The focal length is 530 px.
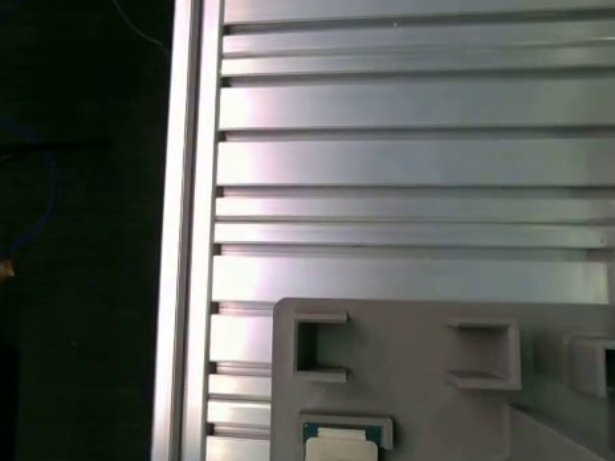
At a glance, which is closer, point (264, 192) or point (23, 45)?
point (264, 192)

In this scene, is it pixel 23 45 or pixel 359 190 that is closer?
pixel 359 190

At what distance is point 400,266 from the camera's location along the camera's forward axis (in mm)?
348

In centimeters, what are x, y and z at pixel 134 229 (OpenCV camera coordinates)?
(-45.1, -0.1, 133.9)

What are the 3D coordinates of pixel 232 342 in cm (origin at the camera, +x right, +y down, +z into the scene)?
(-5.0, 7.4, 34.4)

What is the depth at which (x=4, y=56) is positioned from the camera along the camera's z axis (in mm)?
1386

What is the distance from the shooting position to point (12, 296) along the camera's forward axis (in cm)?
130.7

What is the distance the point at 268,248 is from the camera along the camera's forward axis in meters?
0.347

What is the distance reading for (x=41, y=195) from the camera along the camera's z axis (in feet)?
4.369

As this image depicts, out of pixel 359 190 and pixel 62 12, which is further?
pixel 62 12

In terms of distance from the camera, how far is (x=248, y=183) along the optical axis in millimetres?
350

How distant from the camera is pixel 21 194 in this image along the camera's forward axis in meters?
1.329

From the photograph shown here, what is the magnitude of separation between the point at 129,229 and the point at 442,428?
3.764 ft

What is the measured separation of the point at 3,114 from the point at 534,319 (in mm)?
1467

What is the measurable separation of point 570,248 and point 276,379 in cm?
21.2

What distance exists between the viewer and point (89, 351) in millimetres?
1304

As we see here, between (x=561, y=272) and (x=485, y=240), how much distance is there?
0.054 m

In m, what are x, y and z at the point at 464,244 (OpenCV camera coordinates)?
(0.102, 0.009, 0.351)

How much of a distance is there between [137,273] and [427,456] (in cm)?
111.8

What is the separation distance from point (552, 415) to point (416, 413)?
86mm

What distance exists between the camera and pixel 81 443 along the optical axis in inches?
50.57
